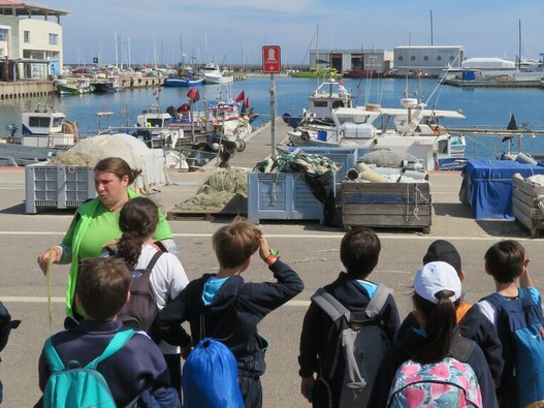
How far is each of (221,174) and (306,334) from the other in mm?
10604

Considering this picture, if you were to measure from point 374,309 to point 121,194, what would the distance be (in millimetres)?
1937

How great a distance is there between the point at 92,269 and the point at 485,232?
10140 mm

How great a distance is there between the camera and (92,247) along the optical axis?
16.5 ft

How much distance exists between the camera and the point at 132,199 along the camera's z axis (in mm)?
4816

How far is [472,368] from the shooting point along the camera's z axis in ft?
10.8

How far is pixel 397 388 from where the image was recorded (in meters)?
3.23

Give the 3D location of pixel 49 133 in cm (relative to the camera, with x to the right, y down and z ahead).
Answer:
(-909, -287, 3547)

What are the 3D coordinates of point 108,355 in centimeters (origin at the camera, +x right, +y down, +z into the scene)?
(-66, 62, 345)

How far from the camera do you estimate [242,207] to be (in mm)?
13984

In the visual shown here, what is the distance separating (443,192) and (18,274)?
931 cm

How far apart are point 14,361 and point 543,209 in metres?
8.04

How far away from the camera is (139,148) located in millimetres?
16970

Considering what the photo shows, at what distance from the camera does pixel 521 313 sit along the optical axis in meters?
4.03

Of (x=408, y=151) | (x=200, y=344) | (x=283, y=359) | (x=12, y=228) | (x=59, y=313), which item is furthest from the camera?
(x=408, y=151)

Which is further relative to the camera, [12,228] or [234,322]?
[12,228]

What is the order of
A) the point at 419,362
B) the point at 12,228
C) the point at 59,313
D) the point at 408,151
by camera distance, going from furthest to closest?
the point at 408,151 → the point at 12,228 → the point at 59,313 → the point at 419,362

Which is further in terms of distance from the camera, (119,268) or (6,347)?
(6,347)

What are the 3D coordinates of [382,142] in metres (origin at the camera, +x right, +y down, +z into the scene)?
(3.82, -2.15, 28.54)

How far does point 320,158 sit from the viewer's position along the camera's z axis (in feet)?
45.3

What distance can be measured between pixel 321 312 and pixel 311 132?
96.5 feet

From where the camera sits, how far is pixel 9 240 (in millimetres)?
12427

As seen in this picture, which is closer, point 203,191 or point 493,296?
point 493,296
